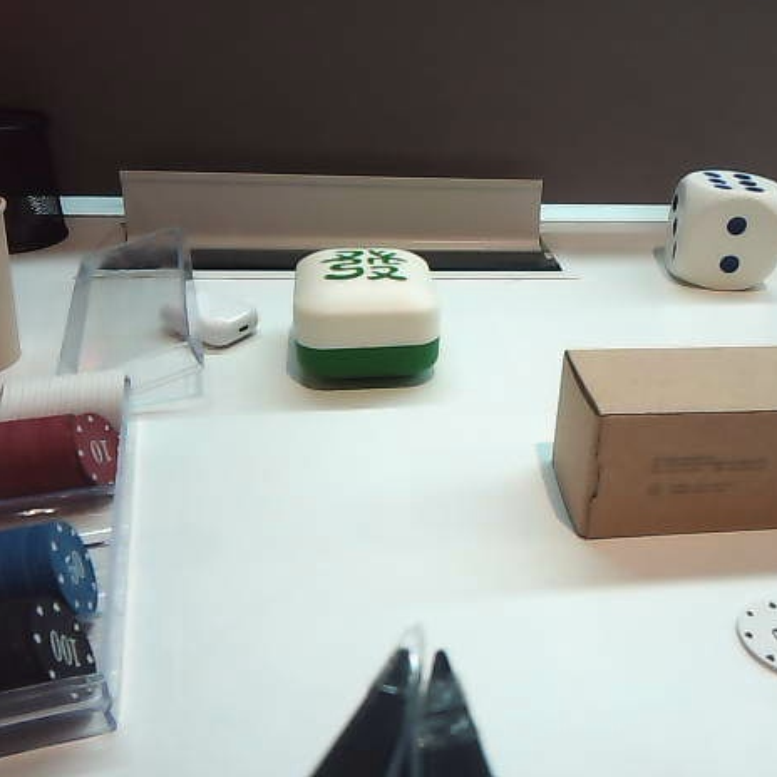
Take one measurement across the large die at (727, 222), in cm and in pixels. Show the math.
Real span: about 10.1 cm
Edge pixels: (720, 288), (733, 171)
Span in the image = sqrt((733 - 720)^2 + (288 - 171)^2) = 118 px
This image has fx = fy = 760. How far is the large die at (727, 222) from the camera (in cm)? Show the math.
Depth = focal length * real span / span in the image = 760 * 10.1 / 118 = 65.1 cm
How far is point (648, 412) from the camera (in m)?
0.327
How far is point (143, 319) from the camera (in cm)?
52.3
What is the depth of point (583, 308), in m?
0.588
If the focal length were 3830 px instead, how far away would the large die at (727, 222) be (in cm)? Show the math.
Depth = focal length * real span / span in the image = 3830 * 10.1 / 118 = 327.8 cm
